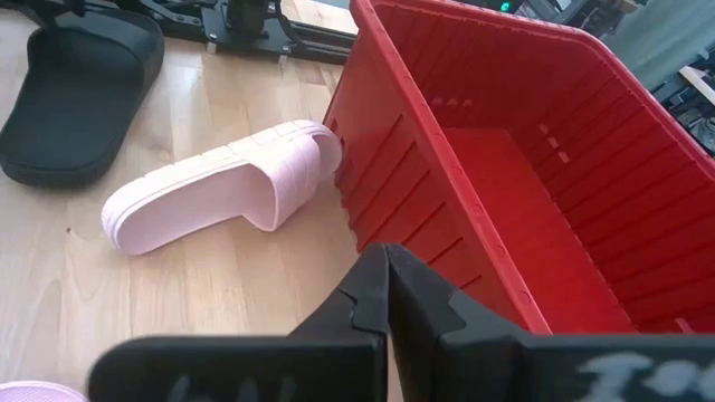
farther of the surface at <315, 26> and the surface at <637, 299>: The surface at <315, 26>.
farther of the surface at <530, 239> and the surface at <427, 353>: The surface at <530, 239>.
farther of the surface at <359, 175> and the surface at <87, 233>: The surface at <359, 175>.
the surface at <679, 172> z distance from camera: 482 mm.
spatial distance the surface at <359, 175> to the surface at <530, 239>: 320 mm.
